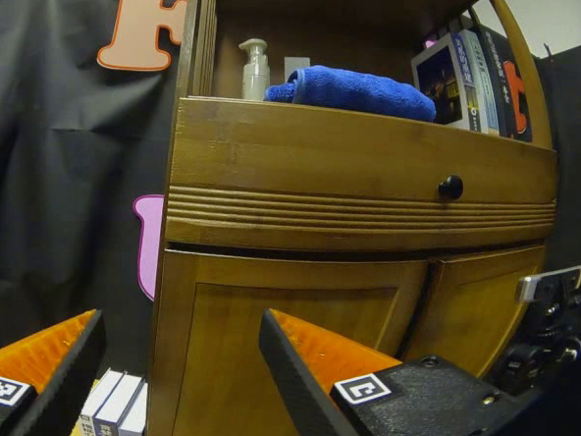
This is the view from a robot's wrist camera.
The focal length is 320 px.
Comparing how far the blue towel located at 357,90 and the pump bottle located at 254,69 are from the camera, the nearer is the blue towel.
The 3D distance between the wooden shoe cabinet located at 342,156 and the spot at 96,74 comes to 22.6 in.
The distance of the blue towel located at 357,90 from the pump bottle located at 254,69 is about 9.1 in.
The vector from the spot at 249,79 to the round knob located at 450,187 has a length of 13.7 in.
